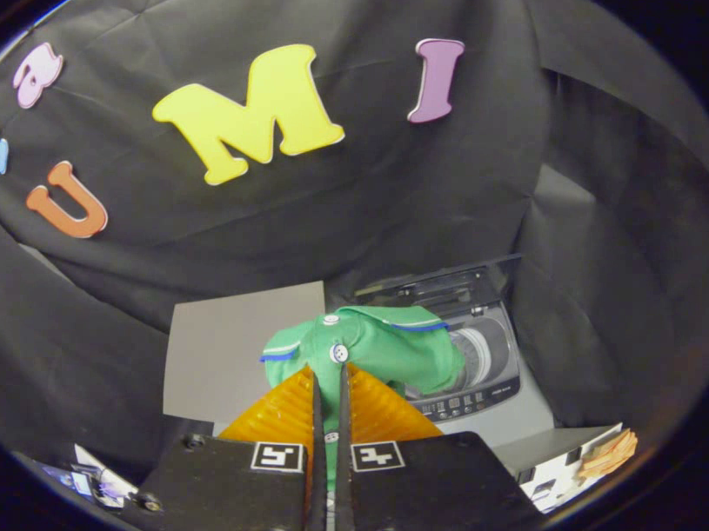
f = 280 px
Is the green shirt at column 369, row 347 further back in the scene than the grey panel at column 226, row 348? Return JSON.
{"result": false}

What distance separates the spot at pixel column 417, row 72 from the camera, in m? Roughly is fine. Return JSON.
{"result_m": 0.46}

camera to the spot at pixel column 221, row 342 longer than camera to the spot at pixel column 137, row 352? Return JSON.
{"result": false}

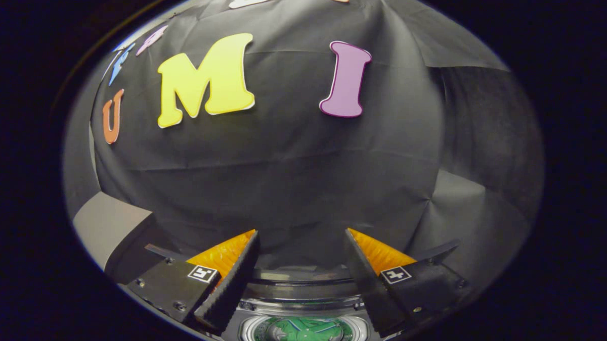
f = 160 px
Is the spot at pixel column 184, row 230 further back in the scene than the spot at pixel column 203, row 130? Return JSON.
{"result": true}

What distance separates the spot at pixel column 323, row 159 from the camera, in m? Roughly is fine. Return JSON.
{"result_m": 0.52}

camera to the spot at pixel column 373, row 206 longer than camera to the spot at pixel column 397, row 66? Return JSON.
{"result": true}

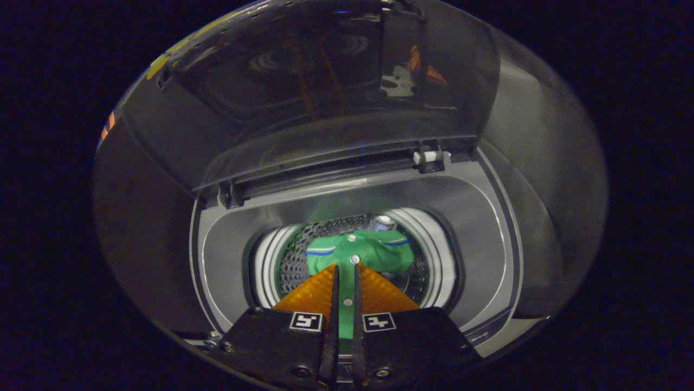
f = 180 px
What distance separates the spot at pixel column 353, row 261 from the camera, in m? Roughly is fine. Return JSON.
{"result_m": 0.13}

